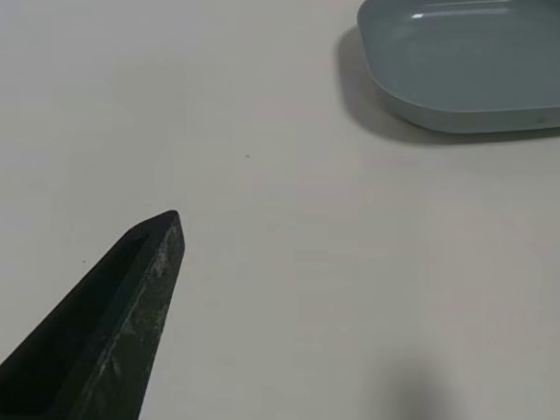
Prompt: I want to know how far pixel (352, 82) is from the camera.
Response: around 12.9 inches

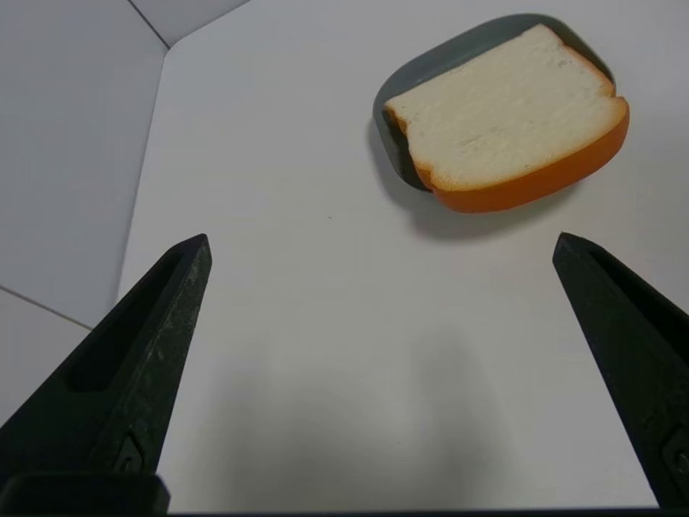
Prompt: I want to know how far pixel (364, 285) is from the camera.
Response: around 11.3 inches

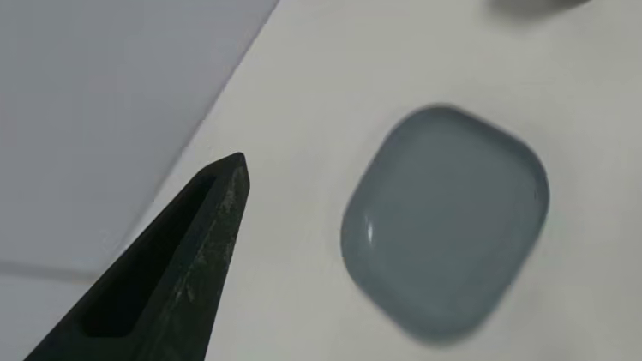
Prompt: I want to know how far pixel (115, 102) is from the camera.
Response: around 21.4 inches

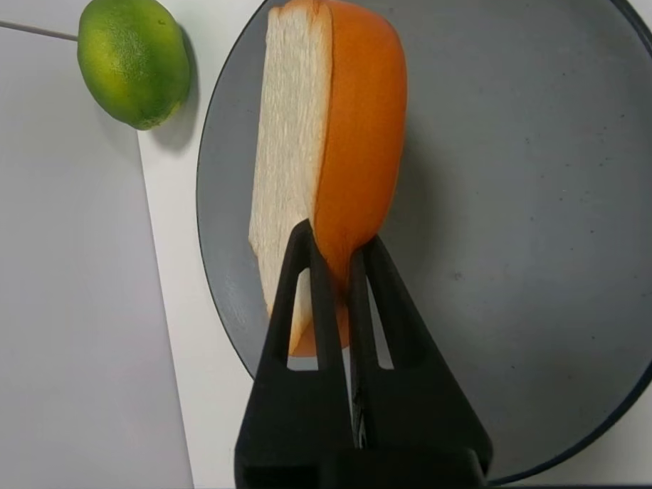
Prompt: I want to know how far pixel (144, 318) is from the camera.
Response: around 13.1 inches

